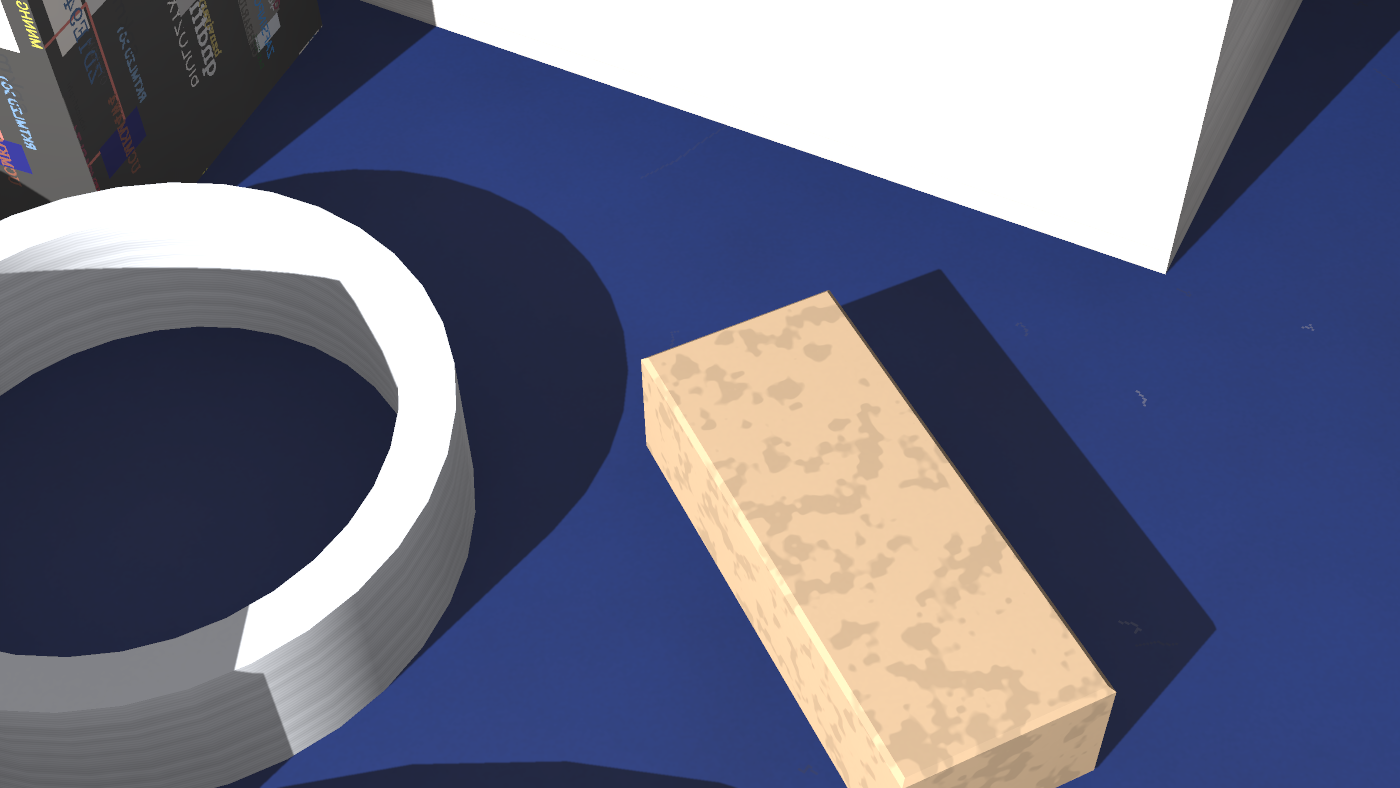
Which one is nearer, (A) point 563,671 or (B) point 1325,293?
(A) point 563,671

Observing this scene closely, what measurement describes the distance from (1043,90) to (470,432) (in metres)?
0.10

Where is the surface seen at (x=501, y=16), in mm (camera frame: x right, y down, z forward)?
(-35, -67, 339)

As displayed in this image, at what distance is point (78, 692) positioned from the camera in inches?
9.19

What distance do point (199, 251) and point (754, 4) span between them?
0.10 meters

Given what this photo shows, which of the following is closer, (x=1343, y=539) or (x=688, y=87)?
(x=1343, y=539)

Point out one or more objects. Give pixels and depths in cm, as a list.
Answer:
- box (869,561): 24.7 cm

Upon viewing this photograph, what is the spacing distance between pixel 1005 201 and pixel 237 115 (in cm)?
13.2

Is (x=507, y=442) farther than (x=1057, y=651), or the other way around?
(x=507, y=442)

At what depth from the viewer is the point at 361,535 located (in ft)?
0.81

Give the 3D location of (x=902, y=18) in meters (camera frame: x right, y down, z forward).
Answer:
(0.031, -0.058, 0.295)

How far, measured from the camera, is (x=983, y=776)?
23.5cm

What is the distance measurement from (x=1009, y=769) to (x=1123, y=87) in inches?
4.18

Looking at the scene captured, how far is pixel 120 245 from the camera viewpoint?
0.945ft

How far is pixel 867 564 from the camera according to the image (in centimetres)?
24.7

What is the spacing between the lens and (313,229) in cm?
28.3

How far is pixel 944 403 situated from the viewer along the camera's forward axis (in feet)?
0.95

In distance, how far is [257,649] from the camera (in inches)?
9.33
